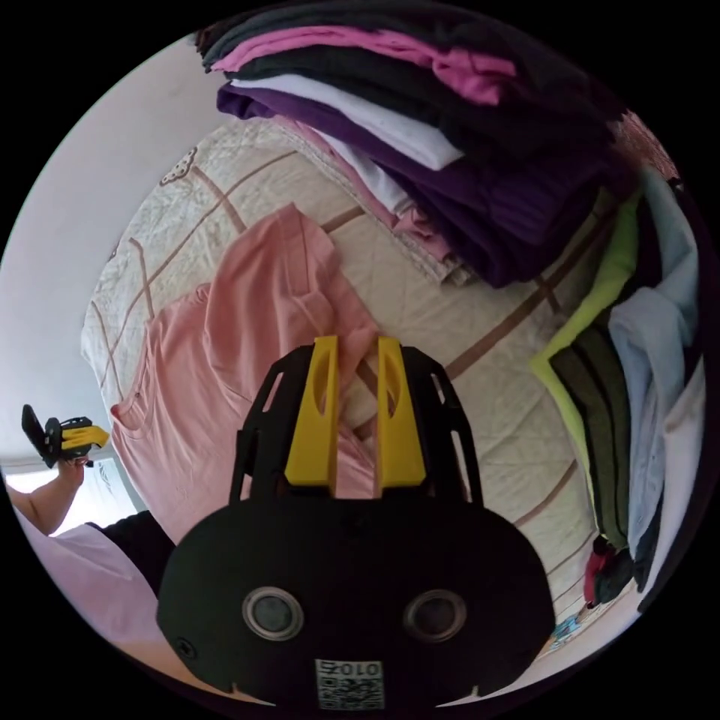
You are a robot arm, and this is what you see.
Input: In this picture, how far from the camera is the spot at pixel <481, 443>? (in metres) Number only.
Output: 0.155
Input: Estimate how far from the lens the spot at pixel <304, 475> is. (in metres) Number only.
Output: 0.060
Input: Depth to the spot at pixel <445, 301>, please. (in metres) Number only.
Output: 0.164
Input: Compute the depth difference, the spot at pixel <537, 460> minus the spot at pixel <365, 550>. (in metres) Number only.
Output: 0.106
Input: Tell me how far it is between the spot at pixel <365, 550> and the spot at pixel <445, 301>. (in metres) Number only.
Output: 0.175
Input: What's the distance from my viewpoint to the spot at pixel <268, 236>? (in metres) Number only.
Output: 0.166
